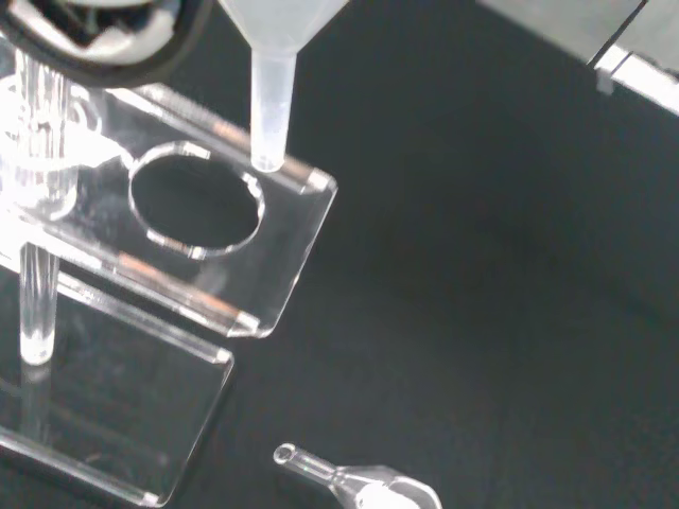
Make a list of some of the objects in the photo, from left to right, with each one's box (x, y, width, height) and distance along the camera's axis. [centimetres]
1. clear acrylic rack: [0, 38, 336, 469], 44.3 cm
2. clear glass flask: [274, 443, 167, 66], 38.0 cm

